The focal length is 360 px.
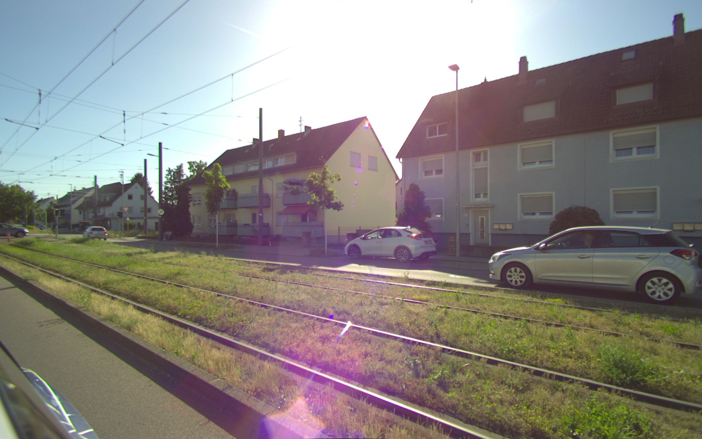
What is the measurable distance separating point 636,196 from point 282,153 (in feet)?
103

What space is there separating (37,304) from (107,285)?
64.1 inches

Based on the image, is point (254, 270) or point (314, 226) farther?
point (314, 226)

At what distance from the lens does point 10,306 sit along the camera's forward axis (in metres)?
7.26

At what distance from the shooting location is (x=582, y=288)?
7.59 metres

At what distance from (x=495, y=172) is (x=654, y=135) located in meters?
7.32

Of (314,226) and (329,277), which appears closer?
(329,277)

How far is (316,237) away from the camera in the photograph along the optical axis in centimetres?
3083

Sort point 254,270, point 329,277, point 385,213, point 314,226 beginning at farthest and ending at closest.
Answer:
point 385,213, point 314,226, point 254,270, point 329,277

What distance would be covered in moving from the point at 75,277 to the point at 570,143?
22.3m

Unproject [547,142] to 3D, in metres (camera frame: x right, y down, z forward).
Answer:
(11.05, -4.06, 19.98)

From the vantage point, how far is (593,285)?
7492mm

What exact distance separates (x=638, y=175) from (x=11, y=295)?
23714 mm

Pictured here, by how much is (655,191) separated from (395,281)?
15.5 meters

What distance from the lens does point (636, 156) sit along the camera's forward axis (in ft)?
58.1

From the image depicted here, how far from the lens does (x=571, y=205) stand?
62.9ft

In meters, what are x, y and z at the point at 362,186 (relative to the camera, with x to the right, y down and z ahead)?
(1.64, -2.96, 35.39)

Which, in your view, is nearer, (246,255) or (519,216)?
(519,216)

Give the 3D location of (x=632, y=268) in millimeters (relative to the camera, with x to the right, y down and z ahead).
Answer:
(5546, 941, 7059)

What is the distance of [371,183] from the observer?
36.5m

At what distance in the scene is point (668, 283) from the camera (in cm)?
672

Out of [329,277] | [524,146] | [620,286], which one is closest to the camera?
[620,286]

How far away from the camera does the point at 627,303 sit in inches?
288
